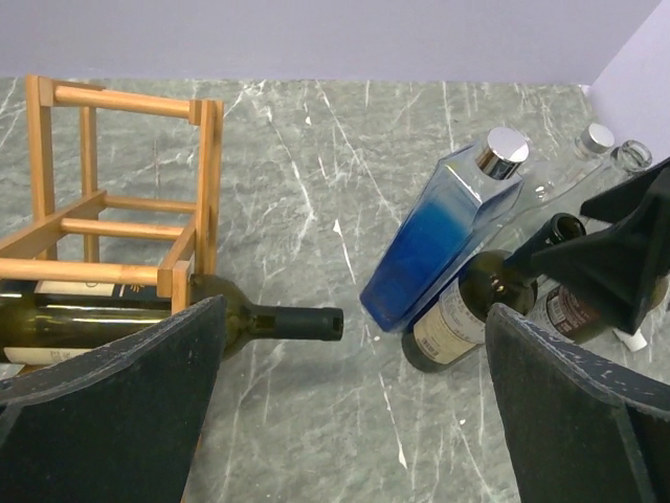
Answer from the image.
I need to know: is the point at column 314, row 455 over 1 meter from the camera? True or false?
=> false
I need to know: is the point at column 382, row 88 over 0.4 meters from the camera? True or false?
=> true
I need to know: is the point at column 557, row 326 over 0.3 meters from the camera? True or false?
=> true
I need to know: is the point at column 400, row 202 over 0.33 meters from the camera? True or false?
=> true
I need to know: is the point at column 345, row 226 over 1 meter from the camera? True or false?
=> false
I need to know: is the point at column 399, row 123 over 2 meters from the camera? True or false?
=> false
